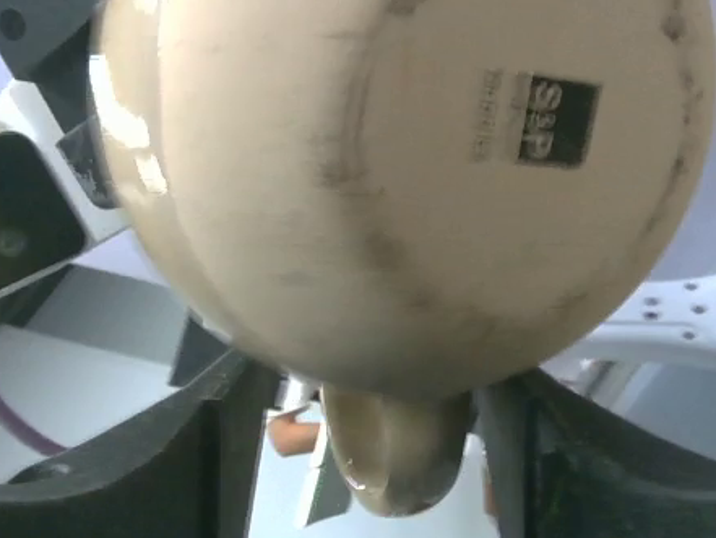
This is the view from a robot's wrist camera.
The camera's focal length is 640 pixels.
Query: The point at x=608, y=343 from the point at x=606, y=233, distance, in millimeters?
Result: I get 386 millimeters.
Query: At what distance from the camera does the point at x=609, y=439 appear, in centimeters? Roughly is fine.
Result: The depth is 8 centimeters.
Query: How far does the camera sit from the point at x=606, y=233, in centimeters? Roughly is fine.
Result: Around 9 centimeters.
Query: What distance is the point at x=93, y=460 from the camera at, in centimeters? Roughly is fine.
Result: It's roughly 8 centimeters from the lens.
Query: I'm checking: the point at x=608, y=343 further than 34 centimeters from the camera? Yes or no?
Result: yes
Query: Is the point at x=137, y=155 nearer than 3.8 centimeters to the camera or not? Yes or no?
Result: no
